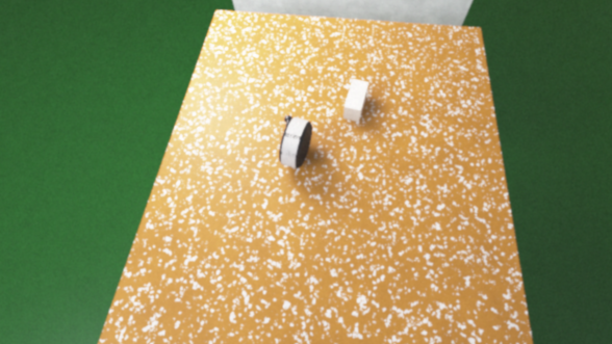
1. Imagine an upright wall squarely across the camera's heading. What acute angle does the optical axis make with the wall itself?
25 deg.
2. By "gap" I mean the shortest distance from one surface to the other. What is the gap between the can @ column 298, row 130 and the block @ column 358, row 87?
0.075 m.
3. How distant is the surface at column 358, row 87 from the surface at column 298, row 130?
0.171 m.
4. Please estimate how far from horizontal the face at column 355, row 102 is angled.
1 deg.
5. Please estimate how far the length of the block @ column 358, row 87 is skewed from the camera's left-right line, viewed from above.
73 deg.
